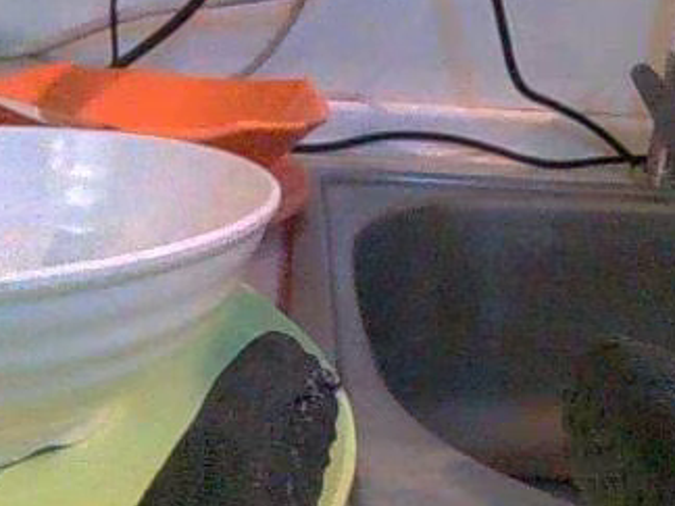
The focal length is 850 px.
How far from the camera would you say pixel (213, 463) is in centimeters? 7.5
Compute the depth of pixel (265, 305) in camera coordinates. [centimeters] 31.4
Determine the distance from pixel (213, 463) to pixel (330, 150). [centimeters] 54.2
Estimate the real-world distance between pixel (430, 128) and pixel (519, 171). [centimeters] 7.2
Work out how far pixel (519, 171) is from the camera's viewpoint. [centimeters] 60.2
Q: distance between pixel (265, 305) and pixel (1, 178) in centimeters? 9.9
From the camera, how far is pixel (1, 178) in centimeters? 28.8
